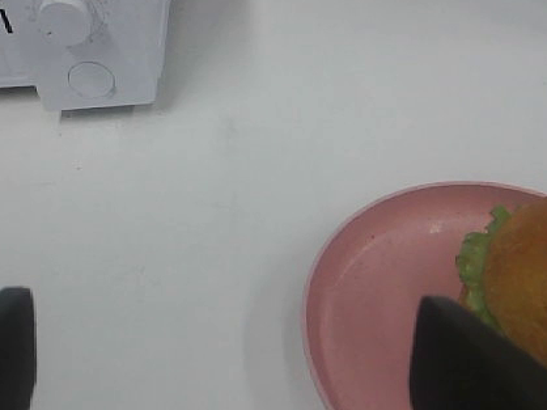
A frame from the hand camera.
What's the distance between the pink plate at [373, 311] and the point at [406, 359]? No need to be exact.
about 3cm
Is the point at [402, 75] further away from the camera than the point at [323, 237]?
yes
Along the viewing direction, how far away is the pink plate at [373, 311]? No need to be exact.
about 40cm
